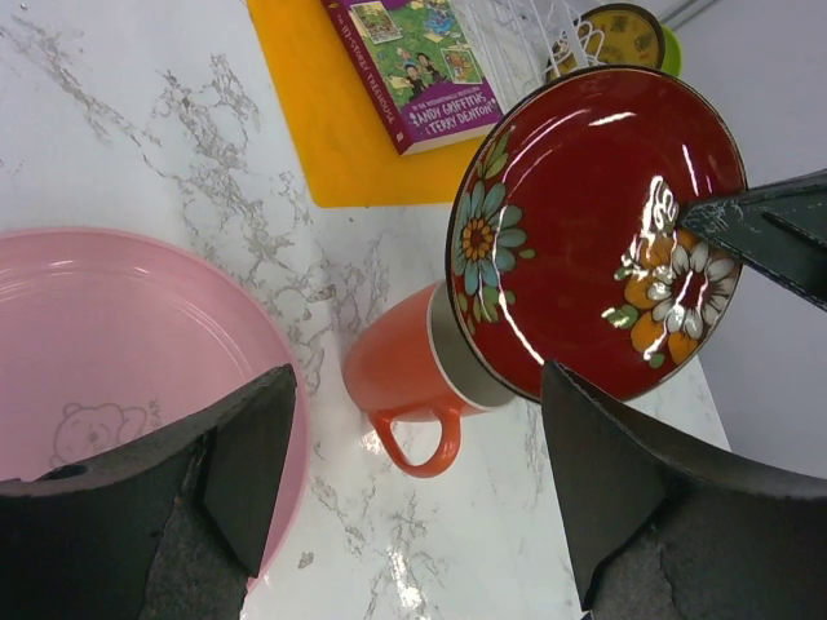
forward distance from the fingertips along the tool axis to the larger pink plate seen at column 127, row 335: 7.9 cm.
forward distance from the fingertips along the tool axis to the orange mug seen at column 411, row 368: 7.3 cm.
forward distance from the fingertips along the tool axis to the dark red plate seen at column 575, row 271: 9.1 cm.
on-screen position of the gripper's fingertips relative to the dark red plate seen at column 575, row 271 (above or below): Below.
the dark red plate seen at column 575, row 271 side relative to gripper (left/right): Right.
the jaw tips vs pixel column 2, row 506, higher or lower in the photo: Higher.
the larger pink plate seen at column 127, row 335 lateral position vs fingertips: 15.3 cm to the left.
